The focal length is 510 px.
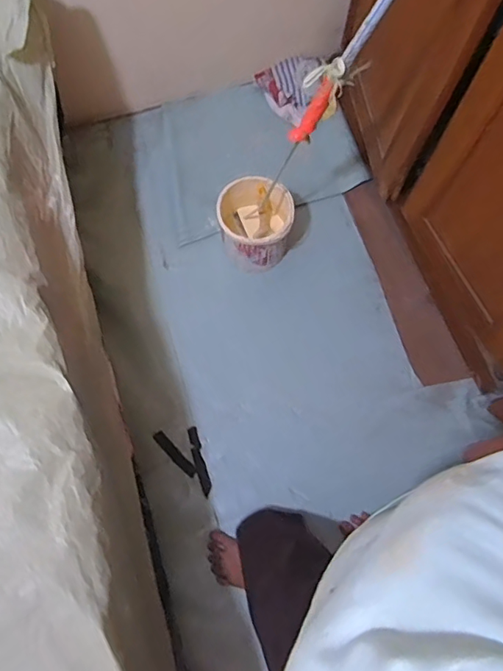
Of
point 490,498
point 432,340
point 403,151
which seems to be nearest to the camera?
point 490,498

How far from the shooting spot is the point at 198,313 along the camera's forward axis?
4.497 feet

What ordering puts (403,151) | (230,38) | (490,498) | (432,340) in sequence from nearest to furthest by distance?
(490,498)
(403,151)
(432,340)
(230,38)

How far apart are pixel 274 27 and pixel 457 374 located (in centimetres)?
118.6

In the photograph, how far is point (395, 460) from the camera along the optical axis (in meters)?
1.246

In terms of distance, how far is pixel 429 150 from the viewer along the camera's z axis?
114.1 cm

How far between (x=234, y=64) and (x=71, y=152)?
23.41 inches

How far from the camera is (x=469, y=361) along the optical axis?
1303 millimetres

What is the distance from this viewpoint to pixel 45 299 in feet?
2.711

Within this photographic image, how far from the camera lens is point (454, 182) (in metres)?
1.103

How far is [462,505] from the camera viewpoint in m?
0.291

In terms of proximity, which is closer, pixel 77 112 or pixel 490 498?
pixel 490 498

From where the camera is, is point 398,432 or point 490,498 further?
point 398,432

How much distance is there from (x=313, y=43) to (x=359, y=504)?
54.73 inches

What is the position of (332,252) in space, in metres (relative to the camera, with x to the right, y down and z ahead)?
(0.227, -0.233, 1.428)

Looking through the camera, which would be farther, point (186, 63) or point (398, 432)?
point (186, 63)

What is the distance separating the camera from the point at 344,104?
1.519m

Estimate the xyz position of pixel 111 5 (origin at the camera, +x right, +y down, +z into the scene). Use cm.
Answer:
(-40.4, -95.0, 145.8)

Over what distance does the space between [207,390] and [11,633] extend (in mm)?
755

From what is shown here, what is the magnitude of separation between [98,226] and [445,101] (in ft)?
3.032

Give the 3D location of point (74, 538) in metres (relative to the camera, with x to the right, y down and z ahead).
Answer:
(-0.239, 0.274, 0.684)

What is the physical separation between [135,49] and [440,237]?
1.064 metres

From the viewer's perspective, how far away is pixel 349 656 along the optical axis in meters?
0.269
